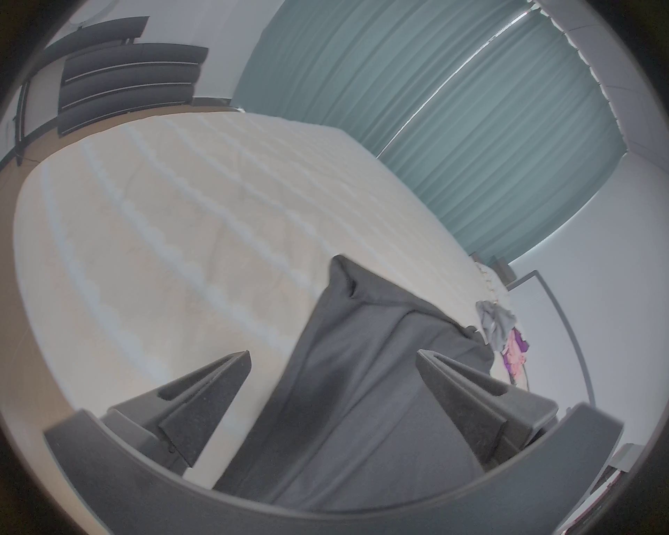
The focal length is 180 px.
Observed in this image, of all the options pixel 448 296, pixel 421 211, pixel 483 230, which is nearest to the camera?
pixel 448 296

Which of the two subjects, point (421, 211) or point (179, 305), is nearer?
point (179, 305)

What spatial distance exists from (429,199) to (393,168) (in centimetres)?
40.8

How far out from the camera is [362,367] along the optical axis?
184mm

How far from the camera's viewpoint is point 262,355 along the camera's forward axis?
14.4 cm

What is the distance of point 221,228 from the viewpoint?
182 mm

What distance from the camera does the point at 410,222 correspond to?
641mm

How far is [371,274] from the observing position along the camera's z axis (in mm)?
281

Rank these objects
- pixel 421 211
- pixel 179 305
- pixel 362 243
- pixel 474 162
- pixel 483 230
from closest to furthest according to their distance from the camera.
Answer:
1. pixel 179 305
2. pixel 362 243
3. pixel 421 211
4. pixel 474 162
5. pixel 483 230

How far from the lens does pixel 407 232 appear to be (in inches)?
21.60

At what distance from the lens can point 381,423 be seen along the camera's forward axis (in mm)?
155

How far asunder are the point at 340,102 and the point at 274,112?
681 mm

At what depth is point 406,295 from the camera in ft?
1.021

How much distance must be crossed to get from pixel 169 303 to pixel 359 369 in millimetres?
193

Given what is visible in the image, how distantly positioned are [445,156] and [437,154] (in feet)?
0.231

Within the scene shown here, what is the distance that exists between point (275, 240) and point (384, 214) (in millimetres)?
381

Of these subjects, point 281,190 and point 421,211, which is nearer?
point 281,190

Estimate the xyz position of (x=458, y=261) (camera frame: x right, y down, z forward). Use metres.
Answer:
(0.669, -0.032, 0.858)

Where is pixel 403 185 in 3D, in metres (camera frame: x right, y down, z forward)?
(0.466, -0.548, 1.107)

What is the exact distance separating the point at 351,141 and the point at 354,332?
1.208 meters

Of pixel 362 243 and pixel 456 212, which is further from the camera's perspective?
pixel 456 212

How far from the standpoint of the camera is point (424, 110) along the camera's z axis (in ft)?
3.299

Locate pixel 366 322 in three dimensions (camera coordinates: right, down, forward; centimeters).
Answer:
(4.2, 7.1, 22.4)
